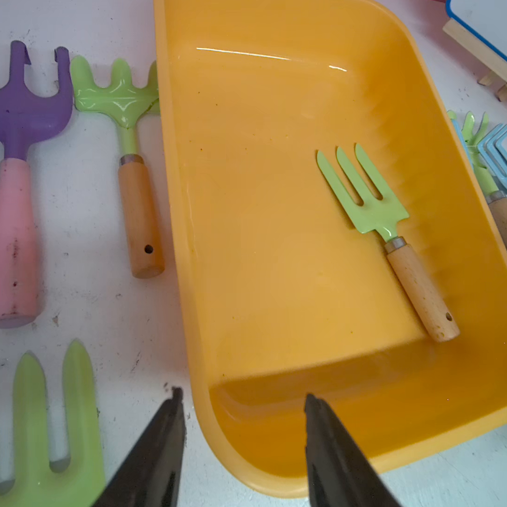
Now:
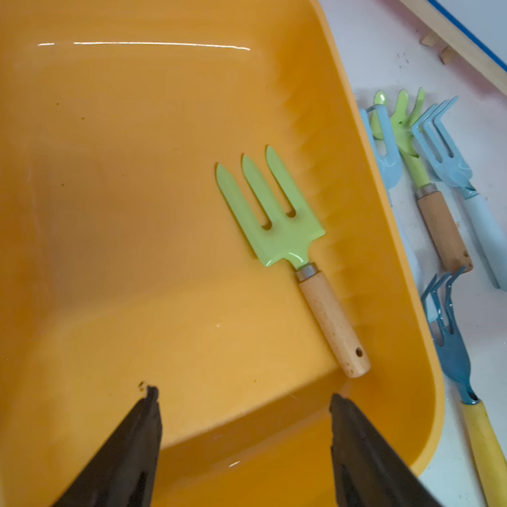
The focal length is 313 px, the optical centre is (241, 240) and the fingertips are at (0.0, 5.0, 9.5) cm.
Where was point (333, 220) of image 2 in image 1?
[417, 205]
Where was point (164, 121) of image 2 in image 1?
[276, 114]
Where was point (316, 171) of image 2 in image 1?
[399, 165]
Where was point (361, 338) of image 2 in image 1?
[449, 306]
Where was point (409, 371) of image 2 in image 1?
[501, 336]
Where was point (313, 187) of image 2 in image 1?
[396, 178]
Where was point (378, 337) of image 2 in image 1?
[465, 306]
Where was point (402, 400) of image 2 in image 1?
[493, 364]
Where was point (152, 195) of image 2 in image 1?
[266, 167]
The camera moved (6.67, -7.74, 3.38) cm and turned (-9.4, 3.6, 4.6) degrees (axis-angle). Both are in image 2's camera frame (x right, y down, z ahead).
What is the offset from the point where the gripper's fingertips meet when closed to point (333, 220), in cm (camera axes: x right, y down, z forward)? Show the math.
Same point in image 1: (417, 205)
Lens distortion: small
Without the rotation = (417, 205) rotated by (9.4, -3.6, -4.6) degrees = (392, 140)
Parallax in y = 140 - 220 = -80 px
Pixels from centre = 140 - 240 = -100 px
Depth = (focal length · move down - pixels from centre · move ahead) / parallax = (313 · (-7.74) - (-100) · 3.38) / (-80) = (-2422.62 - (-338)) / (-80) = -2084.62 / (-80) = 26.1 cm
Right of the camera ≈ 7.6 cm
Down from the camera ≈ -1.5 cm
Offset = (right, down, depth) - fingertips = (7.6, -1.5, 26.1) - (0.0, 5.0, 9.5) = (7.6, -6.5, 16.6) cm
Between the fingers? no
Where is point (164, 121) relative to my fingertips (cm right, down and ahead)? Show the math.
Same point in image 1: (276, 114)
Lens distortion: small
Without the rotation = (276, 114) rotated by (9.4, -3.6, -4.6) degrees = (245, 48)
Parallax in x = 245 - 164 = 81 px
Pixels from centre = 245 - 241 = 4 px
Depth = (focal length · move right - pixels from centre · move ahead) / parallax = (313 · 6.67 - 4 · 3.38) / 81 = (2087.71 - 13.52) / 81 = 2074.19 / 81 = 25.6 cm
Right of the camera ≈ -6.4 cm
Down from the camera ≈ -9.1 cm
Offset = (right, down, depth) - fingertips = (-6.4, -9.1, 25.6) - (0.0, 5.0, 9.5) = (-6.4, -14.1, 16.1) cm
Between the fingers? no
